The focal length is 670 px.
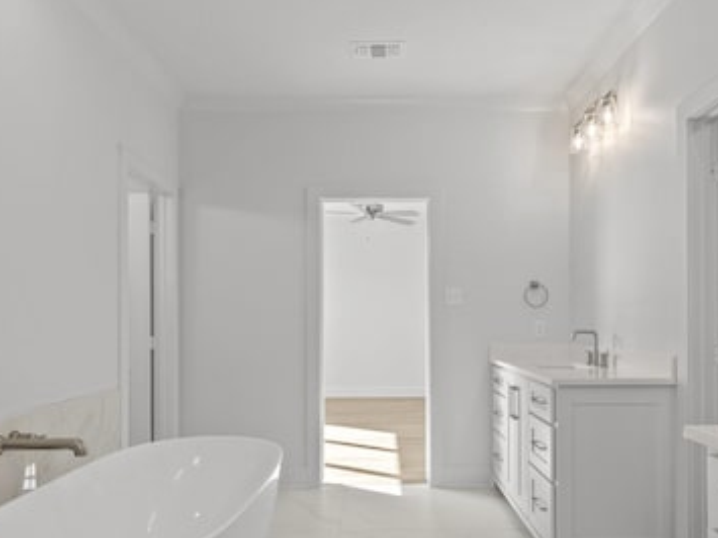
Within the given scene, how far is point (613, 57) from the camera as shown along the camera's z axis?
3776mm

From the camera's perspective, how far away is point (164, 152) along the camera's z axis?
4423mm

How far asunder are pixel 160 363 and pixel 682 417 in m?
3.15

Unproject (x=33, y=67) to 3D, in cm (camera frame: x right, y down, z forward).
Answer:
(-128, -78, 278)

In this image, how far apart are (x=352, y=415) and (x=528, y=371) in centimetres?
461

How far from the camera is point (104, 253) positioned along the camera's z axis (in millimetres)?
3379

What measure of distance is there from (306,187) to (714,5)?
2.75 m

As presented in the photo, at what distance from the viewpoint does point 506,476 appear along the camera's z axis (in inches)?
156

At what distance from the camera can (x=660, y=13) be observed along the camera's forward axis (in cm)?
320

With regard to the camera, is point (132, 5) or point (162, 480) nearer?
point (162, 480)

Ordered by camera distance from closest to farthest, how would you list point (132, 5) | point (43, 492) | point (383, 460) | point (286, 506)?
point (43, 492), point (132, 5), point (286, 506), point (383, 460)

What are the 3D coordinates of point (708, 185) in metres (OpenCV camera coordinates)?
(1.50, -0.35, 2.82)

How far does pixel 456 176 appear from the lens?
468cm

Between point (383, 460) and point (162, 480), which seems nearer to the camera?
point (162, 480)

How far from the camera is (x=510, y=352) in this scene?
14.9 feet

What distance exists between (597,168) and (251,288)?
2.39 metres

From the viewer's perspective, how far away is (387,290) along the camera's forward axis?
9345 millimetres

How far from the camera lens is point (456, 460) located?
4522 millimetres

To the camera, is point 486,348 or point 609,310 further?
point 486,348

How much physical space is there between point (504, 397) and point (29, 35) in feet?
10.1

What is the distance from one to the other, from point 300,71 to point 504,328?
2144 mm

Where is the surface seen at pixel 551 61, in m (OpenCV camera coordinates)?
(1.15, -1.22, 4.04)

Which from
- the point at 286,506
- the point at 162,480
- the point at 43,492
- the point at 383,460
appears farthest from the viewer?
the point at 383,460
